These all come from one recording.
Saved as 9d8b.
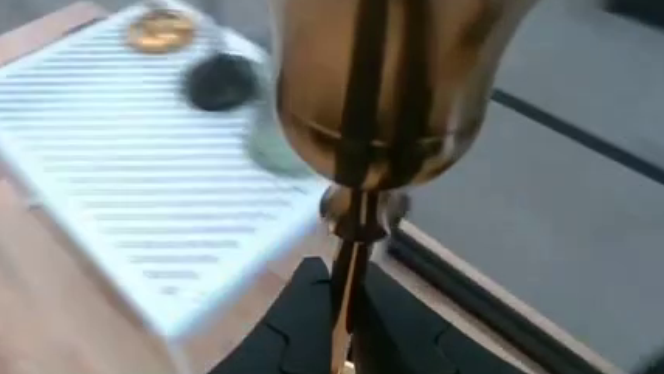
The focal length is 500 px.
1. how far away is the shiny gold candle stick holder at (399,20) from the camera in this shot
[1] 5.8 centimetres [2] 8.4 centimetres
1
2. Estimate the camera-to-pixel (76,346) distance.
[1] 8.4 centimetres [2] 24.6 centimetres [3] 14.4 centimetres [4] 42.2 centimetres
4
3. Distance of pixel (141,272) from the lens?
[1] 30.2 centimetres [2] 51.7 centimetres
1
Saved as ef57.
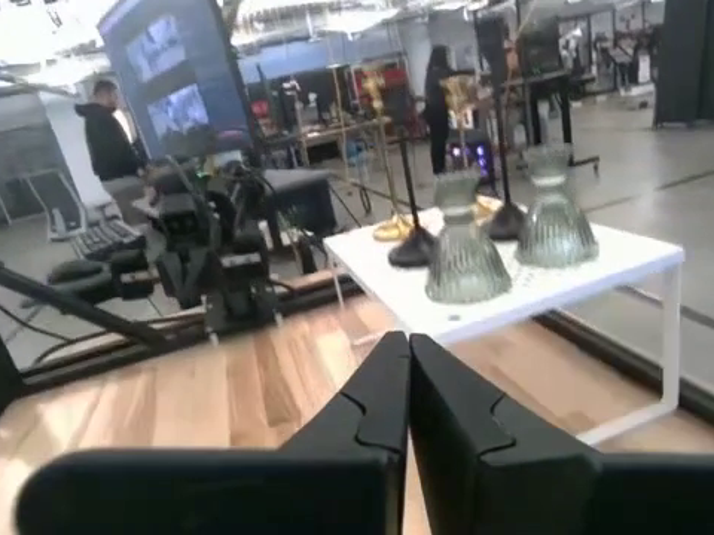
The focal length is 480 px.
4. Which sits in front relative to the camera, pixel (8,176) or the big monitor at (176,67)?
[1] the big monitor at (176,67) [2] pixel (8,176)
1
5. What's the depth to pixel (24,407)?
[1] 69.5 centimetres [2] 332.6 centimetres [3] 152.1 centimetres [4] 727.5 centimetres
1
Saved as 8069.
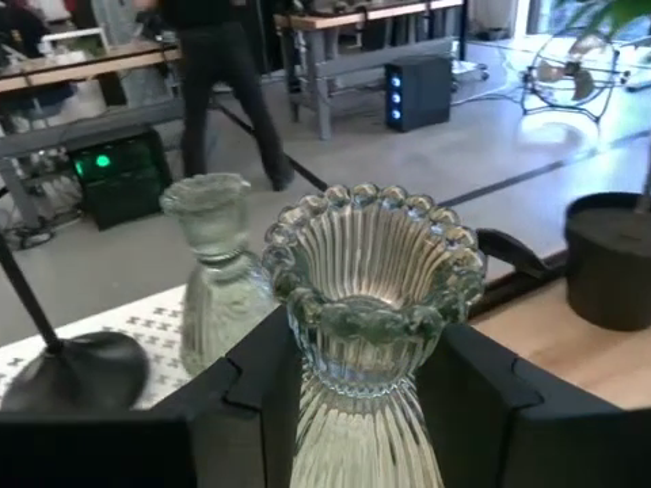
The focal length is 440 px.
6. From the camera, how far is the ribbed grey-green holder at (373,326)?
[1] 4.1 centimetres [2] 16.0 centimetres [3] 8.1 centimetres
3
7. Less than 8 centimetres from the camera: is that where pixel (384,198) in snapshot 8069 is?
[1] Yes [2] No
2
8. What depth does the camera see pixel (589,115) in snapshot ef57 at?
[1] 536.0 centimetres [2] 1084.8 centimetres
1
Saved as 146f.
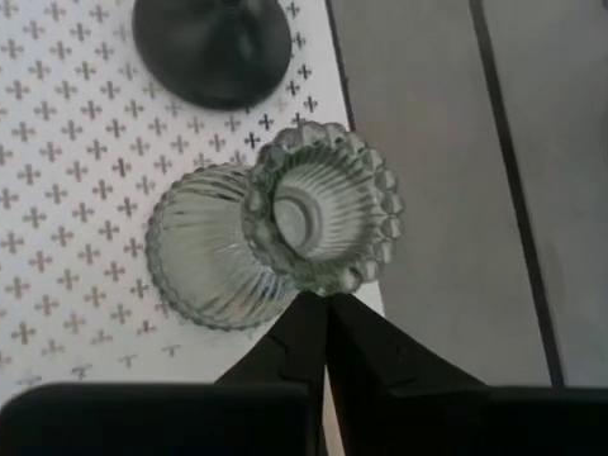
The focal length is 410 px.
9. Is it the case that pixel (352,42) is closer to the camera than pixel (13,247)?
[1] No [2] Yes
1
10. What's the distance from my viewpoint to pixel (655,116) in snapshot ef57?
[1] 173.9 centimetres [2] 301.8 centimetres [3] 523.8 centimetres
3
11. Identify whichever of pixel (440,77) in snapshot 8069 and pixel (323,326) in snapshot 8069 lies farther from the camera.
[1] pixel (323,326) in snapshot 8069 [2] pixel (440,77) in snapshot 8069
2
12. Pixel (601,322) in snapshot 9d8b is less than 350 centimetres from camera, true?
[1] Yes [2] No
1
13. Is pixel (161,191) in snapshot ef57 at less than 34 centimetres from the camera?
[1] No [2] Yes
1
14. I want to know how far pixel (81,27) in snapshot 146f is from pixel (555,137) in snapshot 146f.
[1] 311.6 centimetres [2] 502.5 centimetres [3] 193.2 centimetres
3
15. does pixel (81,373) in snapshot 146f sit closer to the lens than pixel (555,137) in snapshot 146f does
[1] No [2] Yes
2
